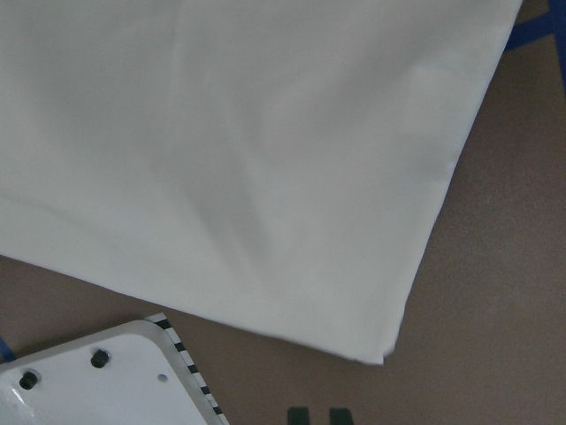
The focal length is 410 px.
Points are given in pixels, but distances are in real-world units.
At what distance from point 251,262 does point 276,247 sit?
0.065 feet

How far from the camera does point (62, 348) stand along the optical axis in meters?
0.311

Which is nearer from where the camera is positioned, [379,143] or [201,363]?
[379,143]

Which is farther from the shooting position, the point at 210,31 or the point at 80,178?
the point at 80,178

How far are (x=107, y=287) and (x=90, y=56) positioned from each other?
0.491 feet

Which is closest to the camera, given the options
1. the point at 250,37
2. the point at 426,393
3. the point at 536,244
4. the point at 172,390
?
the point at 250,37

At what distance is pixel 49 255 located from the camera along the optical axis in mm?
276

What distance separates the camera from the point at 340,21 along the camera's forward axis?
20.6cm

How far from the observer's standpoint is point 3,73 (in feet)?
0.771

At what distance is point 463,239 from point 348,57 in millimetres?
124

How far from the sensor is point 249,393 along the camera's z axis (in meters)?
0.308

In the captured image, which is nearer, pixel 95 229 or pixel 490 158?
pixel 490 158

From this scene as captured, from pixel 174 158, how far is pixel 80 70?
7.1 centimetres

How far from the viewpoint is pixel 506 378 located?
10.85 inches

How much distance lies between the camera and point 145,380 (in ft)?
1.028

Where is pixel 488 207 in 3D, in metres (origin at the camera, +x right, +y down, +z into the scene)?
(0.117, -0.002, 0.233)

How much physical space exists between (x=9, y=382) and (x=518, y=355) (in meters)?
0.382

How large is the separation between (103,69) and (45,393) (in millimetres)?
265

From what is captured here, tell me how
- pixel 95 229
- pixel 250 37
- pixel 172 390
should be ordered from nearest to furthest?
pixel 250 37
pixel 95 229
pixel 172 390

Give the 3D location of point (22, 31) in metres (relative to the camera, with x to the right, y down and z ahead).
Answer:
(-0.146, -0.100, 0.227)

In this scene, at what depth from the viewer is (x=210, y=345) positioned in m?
0.296

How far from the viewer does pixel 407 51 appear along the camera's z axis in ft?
0.663

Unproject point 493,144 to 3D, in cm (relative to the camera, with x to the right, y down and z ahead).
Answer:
(11.3, -3.6, 22.0)
